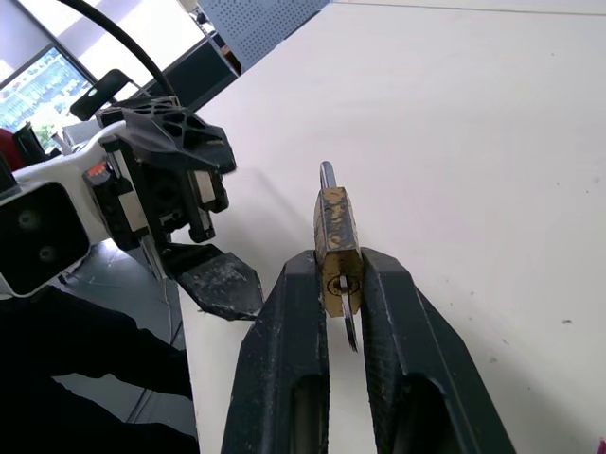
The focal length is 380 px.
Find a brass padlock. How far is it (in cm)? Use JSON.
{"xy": [337, 244], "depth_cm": 8.9}
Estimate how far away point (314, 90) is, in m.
0.45
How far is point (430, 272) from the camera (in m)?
0.20
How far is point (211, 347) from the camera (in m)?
0.26
